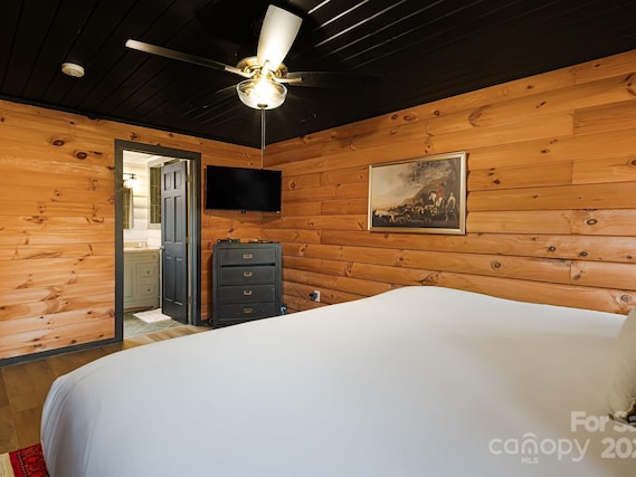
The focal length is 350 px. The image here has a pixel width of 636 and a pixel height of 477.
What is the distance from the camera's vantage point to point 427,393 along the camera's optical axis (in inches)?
35.2

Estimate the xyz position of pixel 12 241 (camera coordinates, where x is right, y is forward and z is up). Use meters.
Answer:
(-2.57, 3.04, -0.03)

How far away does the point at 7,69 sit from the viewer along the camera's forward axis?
249cm

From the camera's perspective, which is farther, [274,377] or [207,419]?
[274,377]

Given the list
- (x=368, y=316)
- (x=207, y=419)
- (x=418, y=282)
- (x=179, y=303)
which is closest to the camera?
(x=207, y=419)

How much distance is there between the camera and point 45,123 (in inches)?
124

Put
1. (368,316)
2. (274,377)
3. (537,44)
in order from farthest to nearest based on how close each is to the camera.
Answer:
(537,44) > (368,316) > (274,377)

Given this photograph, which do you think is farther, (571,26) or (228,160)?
(228,160)

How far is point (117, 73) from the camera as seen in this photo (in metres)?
2.51

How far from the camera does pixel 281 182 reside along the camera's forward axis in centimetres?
436

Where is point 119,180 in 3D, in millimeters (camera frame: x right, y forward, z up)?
(-1966, 3541, 577)

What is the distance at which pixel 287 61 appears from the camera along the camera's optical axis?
223 cm

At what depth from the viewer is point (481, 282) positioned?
102 inches

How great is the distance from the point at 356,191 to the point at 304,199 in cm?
78

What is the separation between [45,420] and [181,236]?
3.29 m

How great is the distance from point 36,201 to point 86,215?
1.25 feet

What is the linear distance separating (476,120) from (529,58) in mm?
546

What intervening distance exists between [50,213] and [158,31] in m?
2.13

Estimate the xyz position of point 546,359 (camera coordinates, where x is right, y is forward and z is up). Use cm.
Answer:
(74, 111, -39)

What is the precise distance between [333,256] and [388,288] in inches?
29.3

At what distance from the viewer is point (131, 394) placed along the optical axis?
91cm

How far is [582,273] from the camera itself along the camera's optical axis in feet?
7.05

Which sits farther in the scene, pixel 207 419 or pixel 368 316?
pixel 368 316
